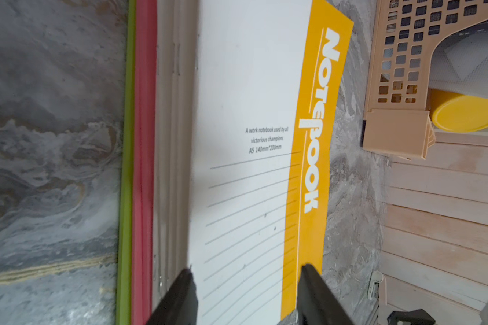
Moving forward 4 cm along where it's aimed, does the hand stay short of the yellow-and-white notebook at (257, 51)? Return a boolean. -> True
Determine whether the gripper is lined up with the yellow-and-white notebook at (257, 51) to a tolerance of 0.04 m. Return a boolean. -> False
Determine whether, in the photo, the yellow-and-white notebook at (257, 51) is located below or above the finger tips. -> Above
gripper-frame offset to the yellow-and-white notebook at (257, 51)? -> 0.5 cm right, then 6.8 cm up, then 6.6 cm forward
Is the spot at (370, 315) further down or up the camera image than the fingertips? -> Down
